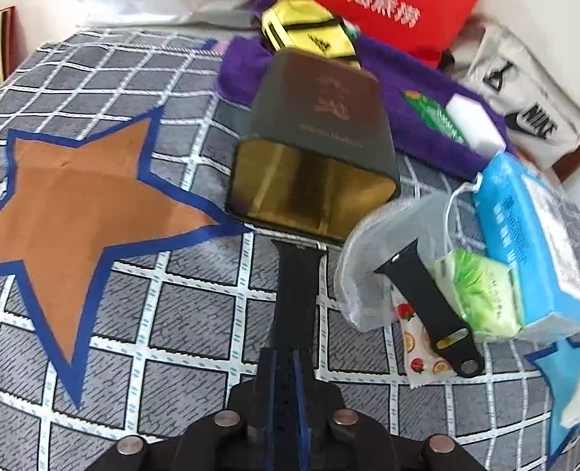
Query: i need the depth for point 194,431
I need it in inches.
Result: ~2.5in.
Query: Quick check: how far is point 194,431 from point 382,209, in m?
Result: ~0.125m.
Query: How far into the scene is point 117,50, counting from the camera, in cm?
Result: ~24.5cm.
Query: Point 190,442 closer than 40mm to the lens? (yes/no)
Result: No.
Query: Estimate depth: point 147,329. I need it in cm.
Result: ~12.7cm.
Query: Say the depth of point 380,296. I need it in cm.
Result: ~17.5cm.
